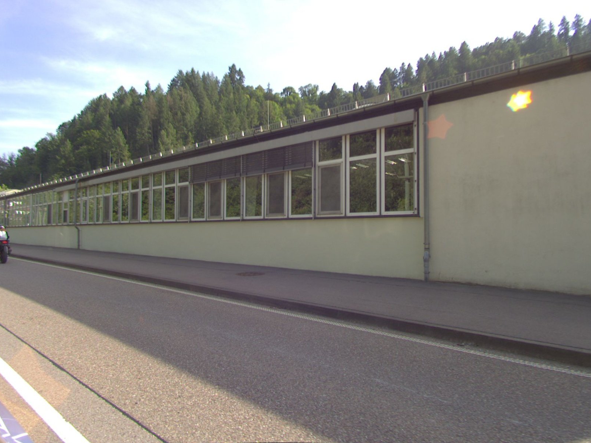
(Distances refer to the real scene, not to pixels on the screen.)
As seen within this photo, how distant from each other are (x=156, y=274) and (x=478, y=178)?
8.26 metres

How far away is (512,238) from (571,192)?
123 centimetres

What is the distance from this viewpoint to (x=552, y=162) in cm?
693

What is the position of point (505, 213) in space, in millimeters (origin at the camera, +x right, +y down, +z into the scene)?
(4132, -143, 7413)

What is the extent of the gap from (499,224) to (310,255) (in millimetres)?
4790

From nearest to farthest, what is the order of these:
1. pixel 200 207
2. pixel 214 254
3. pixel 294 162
pixel 294 162 < pixel 214 254 < pixel 200 207

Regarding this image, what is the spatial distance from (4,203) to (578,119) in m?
40.0

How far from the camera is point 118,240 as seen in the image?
18.1 meters

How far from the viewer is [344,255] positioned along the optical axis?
9.76 meters

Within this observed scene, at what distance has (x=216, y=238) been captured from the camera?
13.1 m

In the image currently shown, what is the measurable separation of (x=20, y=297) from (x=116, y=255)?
32.9 ft

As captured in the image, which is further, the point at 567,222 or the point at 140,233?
the point at 140,233

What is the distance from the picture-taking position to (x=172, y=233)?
1498 centimetres

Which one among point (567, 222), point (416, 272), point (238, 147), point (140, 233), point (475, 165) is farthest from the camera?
point (140, 233)

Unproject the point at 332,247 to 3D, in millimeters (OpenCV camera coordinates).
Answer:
(1002, 688, 10005)

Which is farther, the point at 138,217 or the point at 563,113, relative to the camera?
the point at 138,217

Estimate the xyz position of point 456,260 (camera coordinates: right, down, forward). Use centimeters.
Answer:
(342, 80, 797)

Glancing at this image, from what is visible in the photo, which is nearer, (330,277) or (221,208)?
(330,277)

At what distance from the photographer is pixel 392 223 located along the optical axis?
29.4 ft

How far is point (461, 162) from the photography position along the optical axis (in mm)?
7960

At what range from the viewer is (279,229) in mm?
11208

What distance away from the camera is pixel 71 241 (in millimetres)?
21981

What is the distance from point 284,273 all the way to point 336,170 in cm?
303
